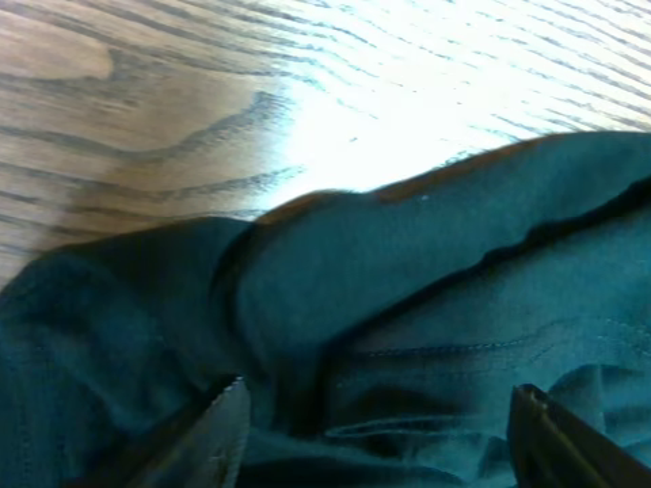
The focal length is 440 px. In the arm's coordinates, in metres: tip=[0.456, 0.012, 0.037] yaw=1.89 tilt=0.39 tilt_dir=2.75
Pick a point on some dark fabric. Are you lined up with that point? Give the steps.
Dark fabric: at (586, 266)
Spot straight below the gripper: (356, 360)
Offset right in the image ≈ 0.067 m
Offset up in the image ≈ 0.022 m
Image right, in the arm's axes = (cos(yaw), sin(yaw)) = (cos(1.89), sin(1.89)) = (-0.314, 0.949)
Image up, in the arm's axes = (-sin(yaw), cos(yaw)) = (-0.949, -0.314)
Move = offset right · image right + offset up · image up = 0.067 · (-0.314, 0.949) + 0.022 · (-0.949, -0.314) = (-0.042, 0.057) m
New position = tip + move = (0.456, 0.012) + (-0.042, 0.057) = (0.414, 0.069) m
Distance to move = √((-0.042)² + 0.057²) = 0.071 m
Lined up (within 0.02 m)? 0.071 ≥ 0.02, so no
